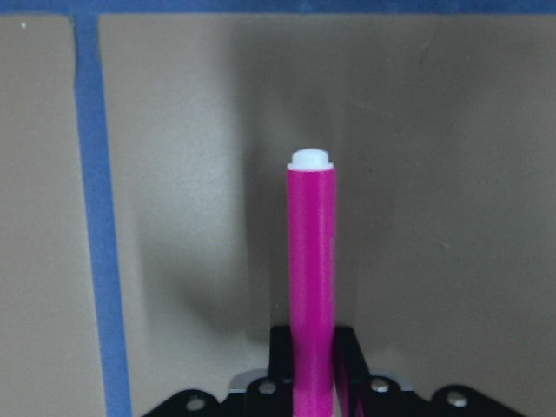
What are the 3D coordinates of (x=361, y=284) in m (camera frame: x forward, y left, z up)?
(0.148, -0.030, -0.027)

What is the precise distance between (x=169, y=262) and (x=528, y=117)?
13.5 cm

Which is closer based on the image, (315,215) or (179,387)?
(315,215)

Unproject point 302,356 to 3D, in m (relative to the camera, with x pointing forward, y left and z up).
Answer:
(0.143, -0.008, -0.052)

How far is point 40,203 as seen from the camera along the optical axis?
0.141 metres

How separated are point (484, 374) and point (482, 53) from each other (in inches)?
4.68

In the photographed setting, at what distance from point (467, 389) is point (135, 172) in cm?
12.2

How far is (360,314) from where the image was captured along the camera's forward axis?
0.151m

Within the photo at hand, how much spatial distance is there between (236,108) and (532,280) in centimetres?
12.4

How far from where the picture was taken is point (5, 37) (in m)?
0.130

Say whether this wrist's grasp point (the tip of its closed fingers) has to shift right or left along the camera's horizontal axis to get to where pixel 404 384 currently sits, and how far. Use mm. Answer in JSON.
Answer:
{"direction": "right", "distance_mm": 36}

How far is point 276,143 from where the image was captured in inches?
5.42

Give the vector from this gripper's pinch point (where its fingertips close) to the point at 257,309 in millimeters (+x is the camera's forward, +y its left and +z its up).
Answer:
(-10, 21, 20)

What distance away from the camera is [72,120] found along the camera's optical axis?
135 mm

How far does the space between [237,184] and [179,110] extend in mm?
31

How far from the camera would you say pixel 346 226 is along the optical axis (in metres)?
0.144

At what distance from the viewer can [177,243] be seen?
0.474 ft

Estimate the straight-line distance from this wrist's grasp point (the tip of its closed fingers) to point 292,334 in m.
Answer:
0.022

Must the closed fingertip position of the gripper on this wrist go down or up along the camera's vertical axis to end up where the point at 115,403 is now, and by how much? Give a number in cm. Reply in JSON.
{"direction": "down", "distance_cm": 1.8}

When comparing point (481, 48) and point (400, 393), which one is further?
point (481, 48)

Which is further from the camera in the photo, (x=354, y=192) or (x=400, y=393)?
(x=354, y=192)

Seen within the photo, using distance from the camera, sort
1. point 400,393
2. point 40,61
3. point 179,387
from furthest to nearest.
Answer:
point 179,387 → point 40,61 → point 400,393

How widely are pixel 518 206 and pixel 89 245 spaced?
0.153 m

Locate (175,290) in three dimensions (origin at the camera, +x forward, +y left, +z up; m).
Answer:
(0.148, 0.038, -0.030)

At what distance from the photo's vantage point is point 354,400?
0.390 feet

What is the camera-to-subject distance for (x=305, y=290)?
0.452 ft

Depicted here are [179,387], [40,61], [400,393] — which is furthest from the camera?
[179,387]
